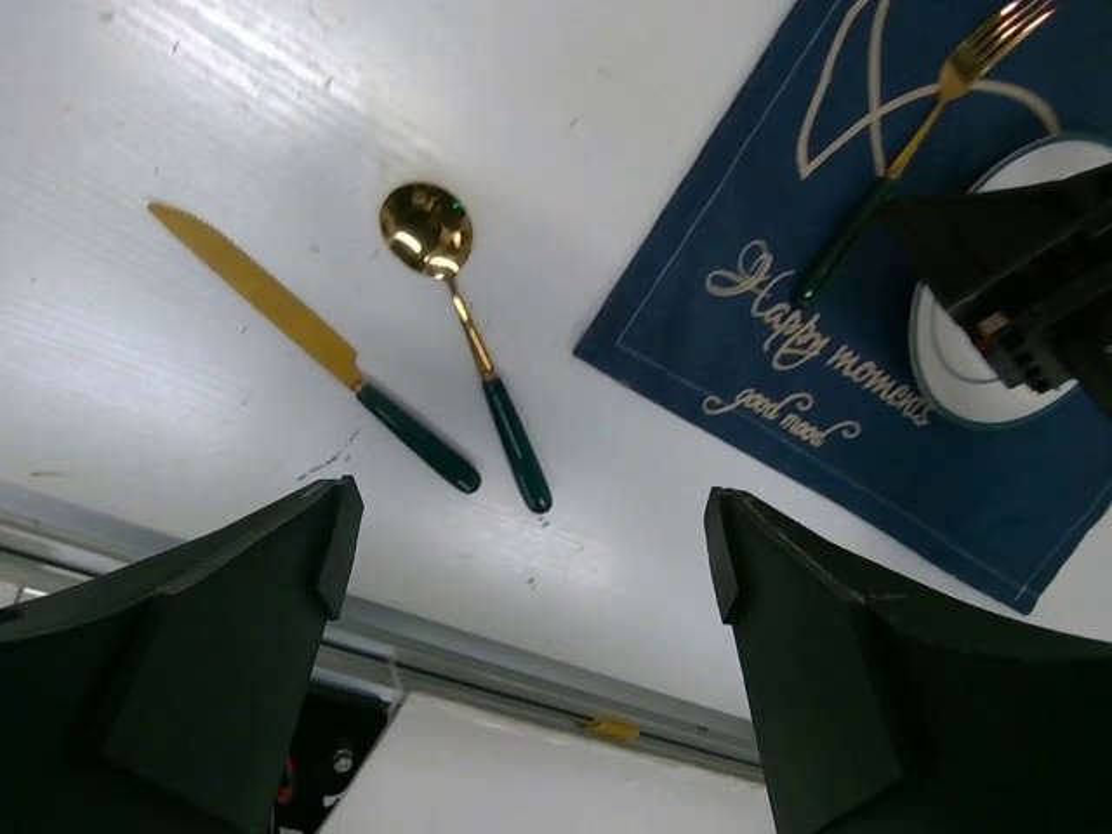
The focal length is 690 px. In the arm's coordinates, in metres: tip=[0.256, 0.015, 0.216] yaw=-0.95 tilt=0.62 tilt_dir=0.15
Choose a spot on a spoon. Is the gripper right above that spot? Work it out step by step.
Spoon: at (426, 225)
Spot straight below the gripper: (416, 326)
Error right in the image ≈ 0.007 m
Error up in the image ≈ 0.048 m
Image right, in the arm's axes = (cos(yaw), sin(yaw)) = (cos(-0.95), sin(-0.95)) = (0.582, -0.813)
Image up, in the arm's axes = (-sin(yaw), cos(yaw)) = (0.813, 0.582)
Move = error right × image right + error up × image up = 0.007 × (0.582, -0.813) + 0.048 × (0.813, 0.582) = (0.043, 0.022) m
Target = tip + move = (0.256, 0.015) + (0.043, 0.022) = (0.299, 0.037) m
Distance to move = √(0.043² + 0.022²) = 0.048 m
Lined up (within 0.02 m)? 0.048 ≥ 0.02, so no
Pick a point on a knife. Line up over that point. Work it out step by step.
Knife: at (221, 256)
Spot straight below the gripper: (416, 326)
Error right in the image ≈ -0.082 m
Error up in the image ≈ 0.037 m
Image right, in the arm's axes = (cos(yaw), sin(yaw)) = (cos(-0.95), sin(-0.95)) = (0.582, -0.813)
Image up, in the arm's axes = (-sin(yaw), cos(yaw)) = (0.813, 0.582)
Move = error right × image right + error up × image up = -0.082 × (0.582, -0.813) + 0.037 × (0.813, 0.582) = (-0.018, 0.088) m
Target = tip + move = (0.256, 0.015) + (-0.018, 0.088) = (0.238, 0.103) m
Distance to move = √((-0.018)² + 0.088²) = 0.090 m
Already lined up (within 0.02 m)? 0.090 ≥ 0.02, so no
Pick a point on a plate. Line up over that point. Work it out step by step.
Plate: at (956, 377)
Spot straight below the gripper: (416, 326)
Error right in the image ≈ 0.339 m
Error up in the image ≈ -0.051 m
Image right, in the arm's axes = (cos(yaw), sin(yaw)) = (cos(-0.95), sin(-0.95)) = (0.582, -0.813)
Image up, in the arm's axes = (-sin(yaw), cos(yaw)) = (0.813, 0.582)
Move = error right × image right + error up × image up = 0.339 × (0.582, -0.813) + (-0.051) × (0.813, 0.582) = (0.156, -0.305) m
Target = tip + move = (0.256, 0.015) + (0.156, -0.305) = (0.412, -0.290) m
Distance to move = √(0.156² + (-0.305)²) = 0.343 m
Already lined up (within 0.02 m)? 0.343 ≥ 0.02, so no
